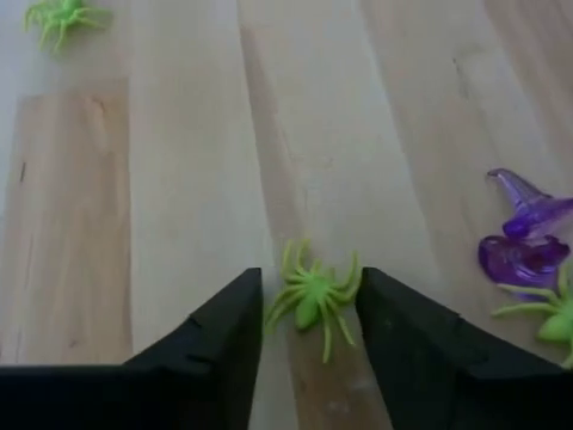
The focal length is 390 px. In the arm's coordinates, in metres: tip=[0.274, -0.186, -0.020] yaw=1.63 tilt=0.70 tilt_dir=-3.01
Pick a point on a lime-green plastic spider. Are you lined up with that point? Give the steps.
Lime-green plastic spider: at (313, 295)
Spot straight below the gripper: (313, 285)
Offset right in the image: about 0.000 m
Offset up in the image: about -0.004 m
Image right, in the arm's axes = (cos(yaw), sin(yaw)) = (cos(1.63), sin(1.63)) = (-0.059, 0.998)
Image up, in the arm's axes = (-sin(yaw), cos(yaw)) = (-0.998, -0.059)
Move = offset right * image right + offset up * image up = 0.000 * (-0.059, 0.998) + (-0.004) * (-0.998, -0.059) = (0.004, 0.000) m
Goal = tip + move = (0.274, -0.186) + (0.004, 0.000) = (0.278, -0.186) m
Distance to move = sqrt(0.004^2 + 0.000^2) = 0.004 m
Lined up (within 0.02 m)? 0.004 < 0.02, so yes
